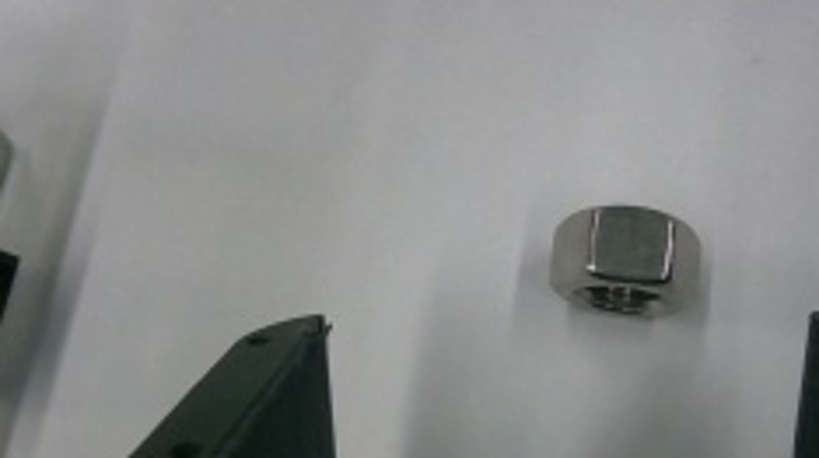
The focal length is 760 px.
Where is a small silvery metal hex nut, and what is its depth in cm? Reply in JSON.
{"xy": [628, 249], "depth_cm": 11.3}
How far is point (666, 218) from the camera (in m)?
0.114
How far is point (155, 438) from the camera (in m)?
0.070
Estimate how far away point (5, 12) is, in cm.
15.6
